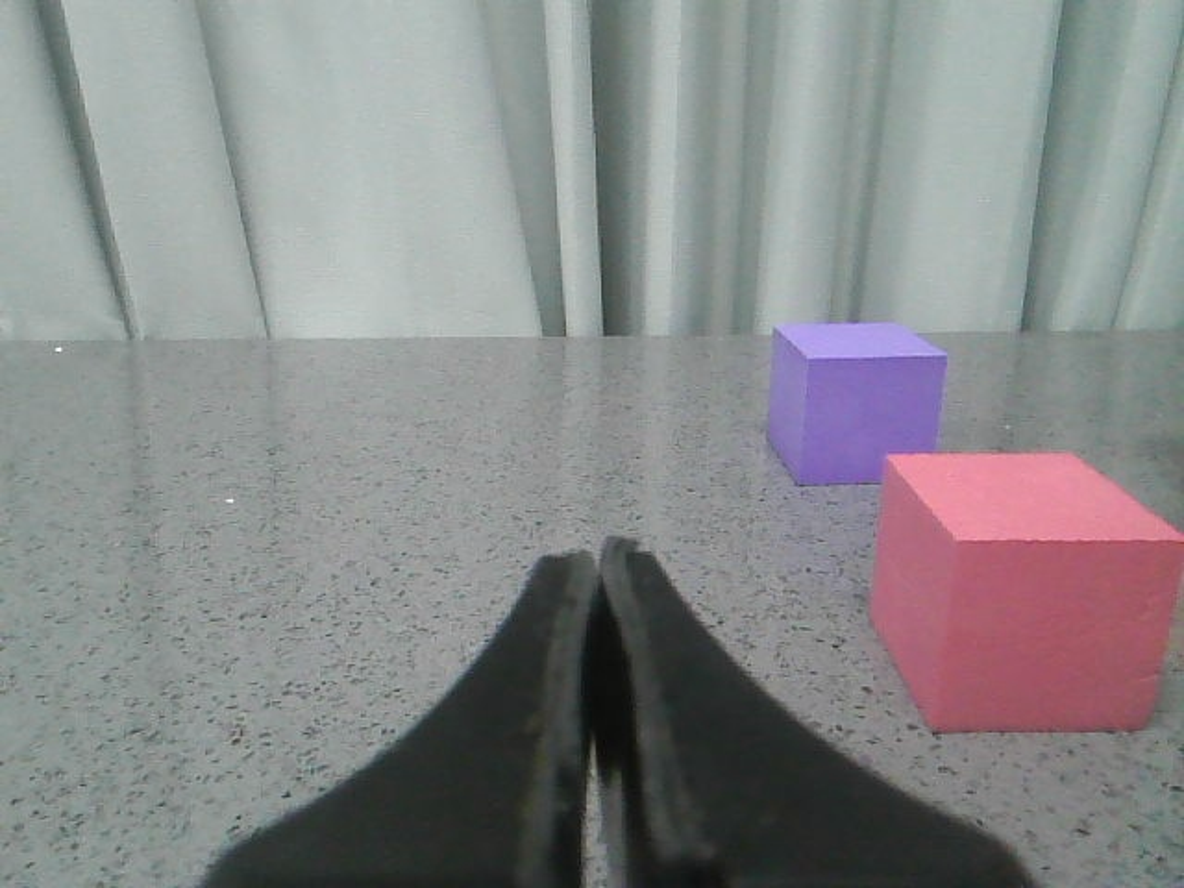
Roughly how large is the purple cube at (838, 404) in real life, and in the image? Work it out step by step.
Actual size: about 8.0 cm
Edge pixels: (770, 404), (940, 404)
Size in the image = 940 - 770 = 170 px
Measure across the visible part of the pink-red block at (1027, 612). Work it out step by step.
Actual size: about 8.2 cm
Edge pixels: (1027, 454), (1027, 729)
Size in the image = 729 - 454 = 275 px
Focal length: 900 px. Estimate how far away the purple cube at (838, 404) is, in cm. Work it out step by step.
Distance = focal length * actual size / size in the image = 900 * 8.0 / 170 = 42.4 cm
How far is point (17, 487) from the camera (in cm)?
41.2
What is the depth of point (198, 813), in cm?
22.4
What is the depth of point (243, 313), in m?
0.648
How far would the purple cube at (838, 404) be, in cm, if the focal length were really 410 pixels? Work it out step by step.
Distance = focal length * actual size / size in the image = 410 * 8.0 / 170 = 19.3 cm
